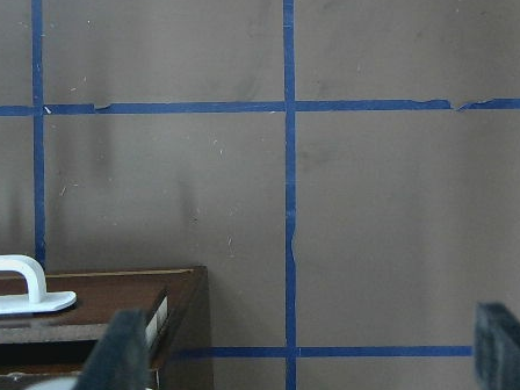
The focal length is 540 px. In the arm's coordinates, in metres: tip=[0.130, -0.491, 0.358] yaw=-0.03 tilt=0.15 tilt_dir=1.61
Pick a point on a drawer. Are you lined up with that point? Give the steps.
Drawer: pixel (101, 309)
Spot straight below the gripper: (286, 201)
Gap right in the picture ≈ -0.147 m
Gap up in the picture ≈ -0.072 m
Picture right, in the arm's axes = (cos(yaw), sin(yaw)) = (cos(-0.03), sin(-0.03)) = (1.000, -0.030)
Picture up, in the arm's axes = (-sin(yaw), cos(yaw)) = (0.030, 1.000)
Move = gap right * picture right + gap up * picture up = -0.147 * (1.000, -0.030) + (-0.072) * (0.030, 1.000) = (-0.149, -0.068) m
Goal = tip + move = (0.130, -0.491) + (-0.149, -0.068) = (-0.019, -0.559) m
Distance to move = sqrt((-0.149)^2 + (-0.068)^2) = 0.164 m
Lined up (within 0.02 m)? 0.164 >= 0.02, so no
